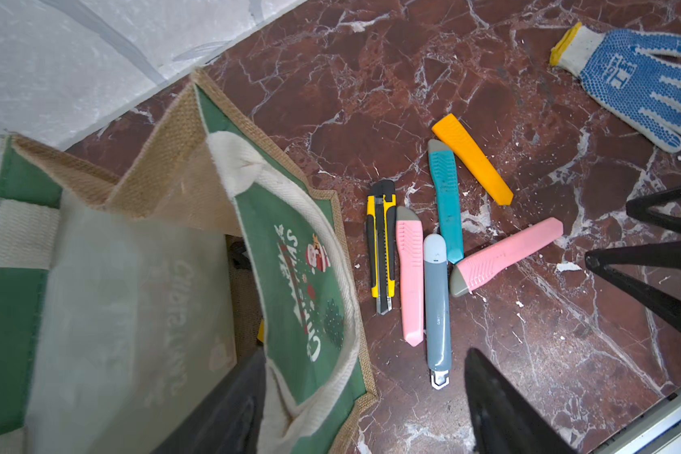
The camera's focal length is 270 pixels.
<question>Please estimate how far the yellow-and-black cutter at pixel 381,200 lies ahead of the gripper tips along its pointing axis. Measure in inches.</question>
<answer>10.5 in.</answer>
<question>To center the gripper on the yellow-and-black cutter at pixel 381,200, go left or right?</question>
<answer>Right.</answer>
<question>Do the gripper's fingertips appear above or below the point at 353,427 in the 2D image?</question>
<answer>Above.</answer>
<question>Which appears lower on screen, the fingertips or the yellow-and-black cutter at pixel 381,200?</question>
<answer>The fingertips.</answer>
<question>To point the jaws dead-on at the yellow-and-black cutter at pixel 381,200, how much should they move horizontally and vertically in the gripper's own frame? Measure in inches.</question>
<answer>0.7 in to the right, then 2.6 in down.</answer>
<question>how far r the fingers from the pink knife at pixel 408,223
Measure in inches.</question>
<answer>10.4 in.</answer>
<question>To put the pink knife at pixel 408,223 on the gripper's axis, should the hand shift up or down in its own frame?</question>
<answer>Down.</answer>
